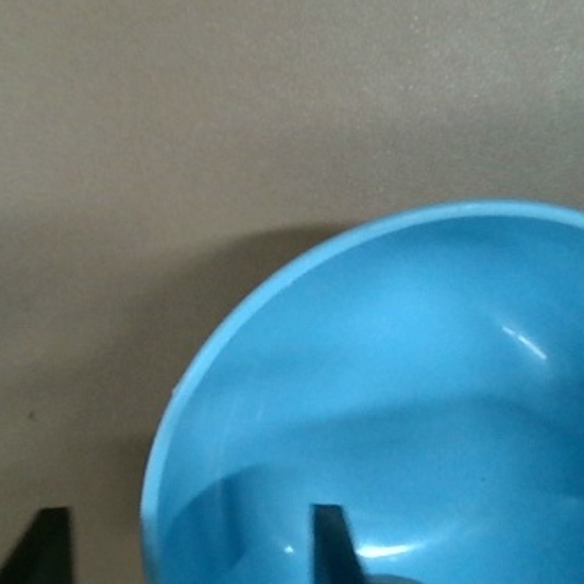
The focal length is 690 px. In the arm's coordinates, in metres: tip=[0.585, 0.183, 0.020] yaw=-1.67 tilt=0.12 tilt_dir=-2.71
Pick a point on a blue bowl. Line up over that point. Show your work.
Blue bowl: at (521, 396)
Going straight down, the gripper lands at: (191, 539)
Error right in the image ≈ 0.089 m
Error up in the image ≈ 0.026 m
Image right, in the arm's axes = (cos(yaw), sin(yaw)) = (cos(-1.67), sin(-1.67)) = (-0.099, -0.995)
Image up, in the arm's axes = (-sin(yaw), cos(yaw)) = (0.995, -0.099)
Move = error right × image right + error up × image up = 0.089 × (-0.099, -0.995) + 0.026 × (0.995, -0.099) = (0.017, -0.091) m
New position = tip + move = (0.585, 0.183) + (0.017, -0.091) = (0.602, 0.092) m
Distance to move = √(0.017² + (-0.091)²) = 0.093 m
Lined up already (within 0.02 m)? 0.093 ≥ 0.02, so no
